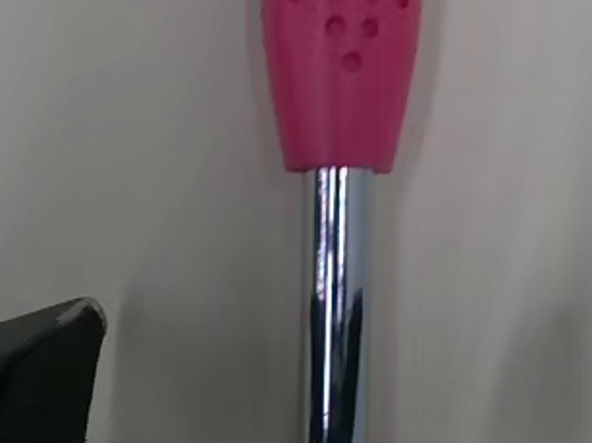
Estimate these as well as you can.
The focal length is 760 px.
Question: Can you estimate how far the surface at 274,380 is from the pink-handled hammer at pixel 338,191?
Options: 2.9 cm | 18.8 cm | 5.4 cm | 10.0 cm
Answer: 2.9 cm

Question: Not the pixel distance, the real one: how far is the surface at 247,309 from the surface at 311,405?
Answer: 1.6 cm

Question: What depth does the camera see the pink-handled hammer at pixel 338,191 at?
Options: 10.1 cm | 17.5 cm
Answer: 10.1 cm

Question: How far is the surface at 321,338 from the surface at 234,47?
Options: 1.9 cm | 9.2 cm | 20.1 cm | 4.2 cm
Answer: 4.2 cm

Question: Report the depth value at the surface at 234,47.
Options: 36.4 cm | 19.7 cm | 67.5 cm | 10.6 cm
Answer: 10.6 cm

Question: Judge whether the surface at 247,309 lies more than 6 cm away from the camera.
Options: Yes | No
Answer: Yes

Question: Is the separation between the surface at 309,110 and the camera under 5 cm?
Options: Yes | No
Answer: No

